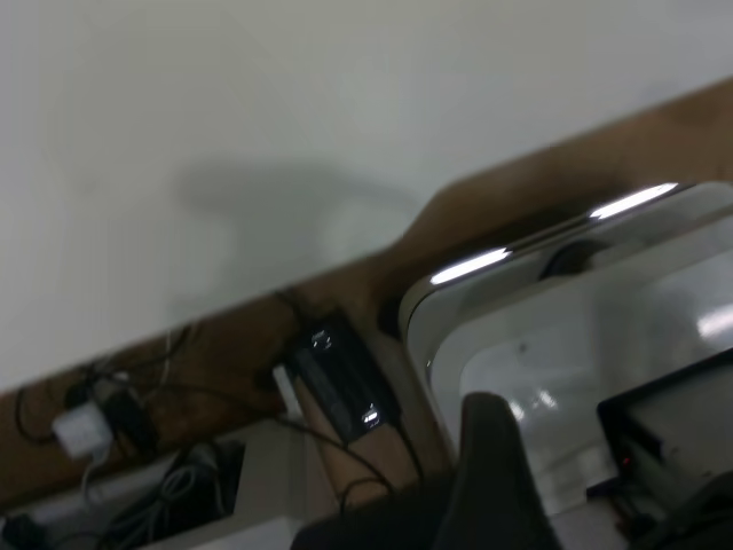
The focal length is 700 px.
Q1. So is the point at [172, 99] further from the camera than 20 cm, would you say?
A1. Yes

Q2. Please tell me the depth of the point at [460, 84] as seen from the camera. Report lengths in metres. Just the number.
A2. 0.433

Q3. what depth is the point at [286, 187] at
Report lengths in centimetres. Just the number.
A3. 43.5

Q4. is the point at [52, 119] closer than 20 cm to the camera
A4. No

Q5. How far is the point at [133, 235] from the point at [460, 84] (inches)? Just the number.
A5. 8.7

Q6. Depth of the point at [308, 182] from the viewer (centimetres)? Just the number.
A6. 43.6

